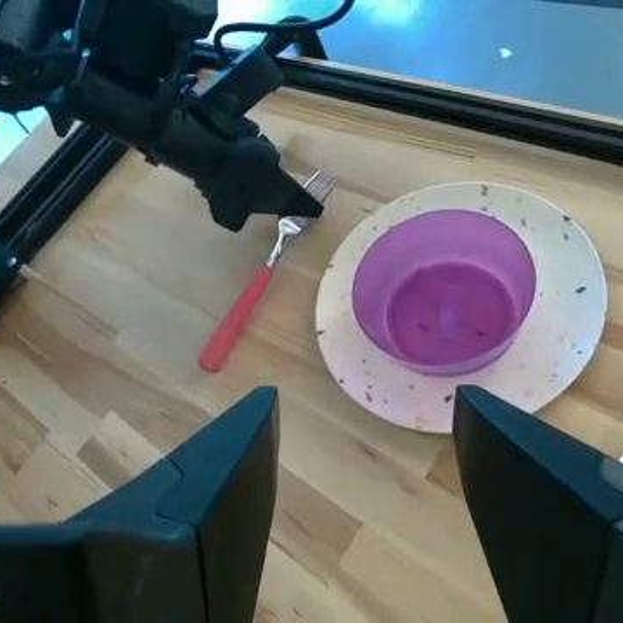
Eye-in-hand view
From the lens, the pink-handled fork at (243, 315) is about 48 cm away.
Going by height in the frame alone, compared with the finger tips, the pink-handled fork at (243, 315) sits higher.
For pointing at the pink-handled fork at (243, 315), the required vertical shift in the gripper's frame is down.
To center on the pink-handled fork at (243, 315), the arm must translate left.
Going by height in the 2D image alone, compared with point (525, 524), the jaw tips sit higher.
